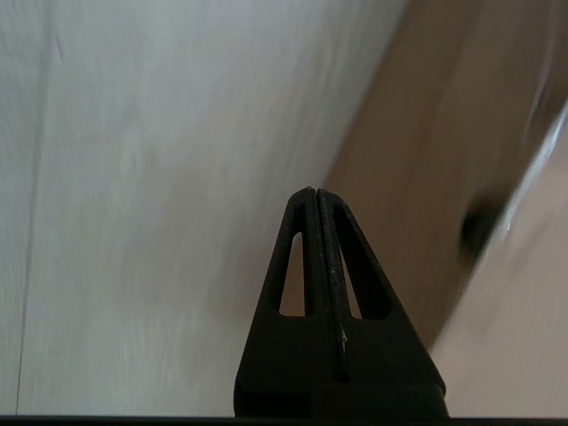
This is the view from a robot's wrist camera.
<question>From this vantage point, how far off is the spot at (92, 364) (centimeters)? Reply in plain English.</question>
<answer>In camera coordinates, the spot at (92, 364) has a depth of 31 centimeters.</answer>
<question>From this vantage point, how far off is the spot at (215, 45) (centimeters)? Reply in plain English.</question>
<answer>In camera coordinates, the spot at (215, 45) has a depth of 22 centimeters.</answer>
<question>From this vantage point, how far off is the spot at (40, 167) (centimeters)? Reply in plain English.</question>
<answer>In camera coordinates, the spot at (40, 167) has a depth of 24 centimeters.</answer>
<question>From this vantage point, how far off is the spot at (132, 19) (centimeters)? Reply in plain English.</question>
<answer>In camera coordinates, the spot at (132, 19) has a depth of 21 centimeters.</answer>
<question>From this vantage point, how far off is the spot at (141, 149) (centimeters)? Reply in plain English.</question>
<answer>In camera coordinates, the spot at (141, 149) has a depth of 24 centimeters.</answer>
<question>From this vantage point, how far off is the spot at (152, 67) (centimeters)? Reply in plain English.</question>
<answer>In camera coordinates, the spot at (152, 67) has a depth of 22 centimeters.</answer>
